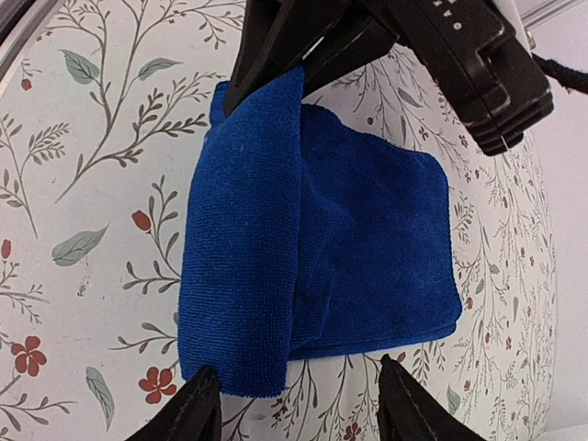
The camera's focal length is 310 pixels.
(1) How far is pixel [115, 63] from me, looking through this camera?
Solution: Approx. 14.2 centimeters
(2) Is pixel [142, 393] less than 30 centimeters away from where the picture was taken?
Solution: Yes
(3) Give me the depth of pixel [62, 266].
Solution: Approx. 11.2 centimeters
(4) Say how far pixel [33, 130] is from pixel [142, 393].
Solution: Approx. 13.9 centimeters
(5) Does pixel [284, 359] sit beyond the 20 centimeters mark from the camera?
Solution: No
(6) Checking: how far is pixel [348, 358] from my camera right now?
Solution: Approx. 17.4 centimeters
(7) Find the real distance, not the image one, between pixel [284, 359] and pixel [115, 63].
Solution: Approx. 17.4 centimeters
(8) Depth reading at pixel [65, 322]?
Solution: Approx. 10.8 centimeters
